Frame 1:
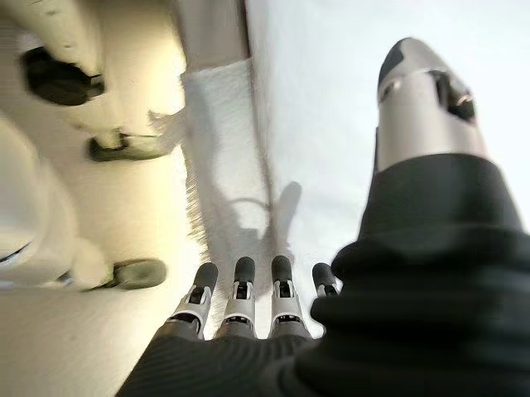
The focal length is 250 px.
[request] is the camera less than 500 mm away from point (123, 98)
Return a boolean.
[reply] false
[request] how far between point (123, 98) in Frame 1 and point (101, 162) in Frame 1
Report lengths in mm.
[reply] 178
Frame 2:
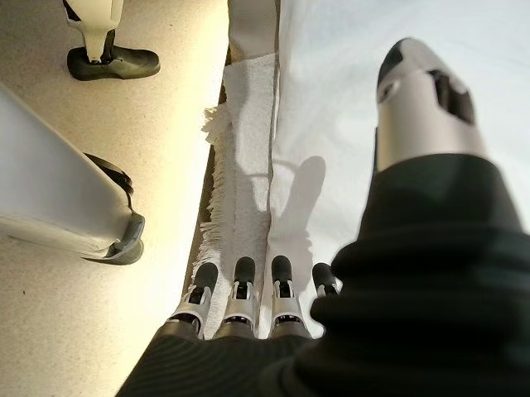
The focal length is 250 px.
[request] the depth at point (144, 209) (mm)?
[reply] 483
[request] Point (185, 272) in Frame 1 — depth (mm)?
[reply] 551
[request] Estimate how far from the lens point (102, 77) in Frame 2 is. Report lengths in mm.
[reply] 515
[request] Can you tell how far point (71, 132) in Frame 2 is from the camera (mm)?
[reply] 480
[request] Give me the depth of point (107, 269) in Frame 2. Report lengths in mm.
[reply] 447
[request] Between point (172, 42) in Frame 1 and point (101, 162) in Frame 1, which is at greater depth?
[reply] point (172, 42) in Frame 1
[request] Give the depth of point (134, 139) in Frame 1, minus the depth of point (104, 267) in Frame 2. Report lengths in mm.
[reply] 161
